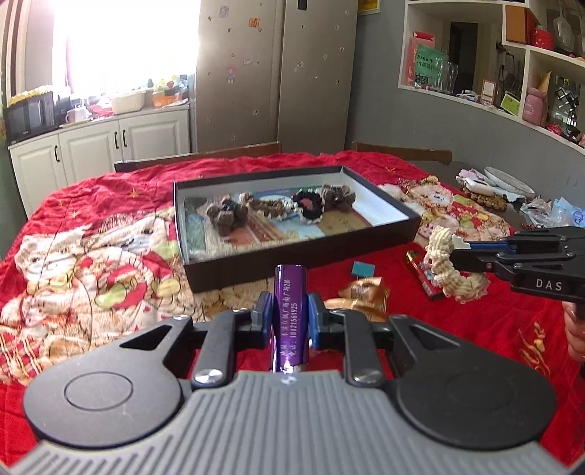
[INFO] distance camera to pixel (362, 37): 133.5 cm
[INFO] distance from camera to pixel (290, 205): 38.0 cm
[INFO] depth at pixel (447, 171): 78.0 cm
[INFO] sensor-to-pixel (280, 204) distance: 38.6 cm
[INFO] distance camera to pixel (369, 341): 7.7 cm
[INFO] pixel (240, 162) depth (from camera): 59.2 cm
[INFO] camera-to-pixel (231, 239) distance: 34.5 cm
